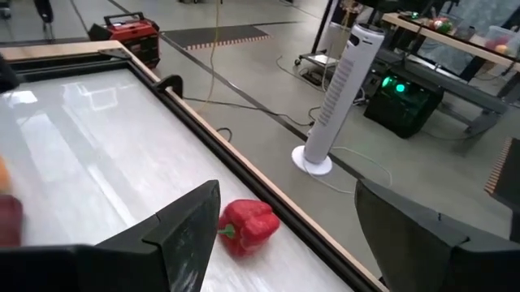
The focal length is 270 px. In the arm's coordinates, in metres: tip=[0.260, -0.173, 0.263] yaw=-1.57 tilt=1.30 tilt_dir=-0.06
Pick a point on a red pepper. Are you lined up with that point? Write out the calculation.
Red pepper: at (248, 221)
Spot straight below the gripper: below the picture
Gap right in the picture ≈ 0.013 m
Gap up in the picture ≈ 0.144 m
Picture right, in the arm's axes = (cos(yaw), sin(yaw)) = (cos(-1.57), sin(-1.57)) = (0.001, -1.000)
Picture up, in the arm's axes = (-sin(yaw), cos(yaw)) = (1.000, 0.001)
Move = gap right * picture right + gap up * picture up = 0.013 * (0.001, -1.000) + 0.144 * (1.000, 0.001) = (0.144, -0.013) m
Target = tip + move = (0.260, -0.173) + (0.144, -0.013) = (0.404, -0.186) m
Distance to move = sqrt(0.144^2 + (-0.013)^2) = 0.145 m
Lined up (within 0.02 m)? 0.145 >= 0.02, so no
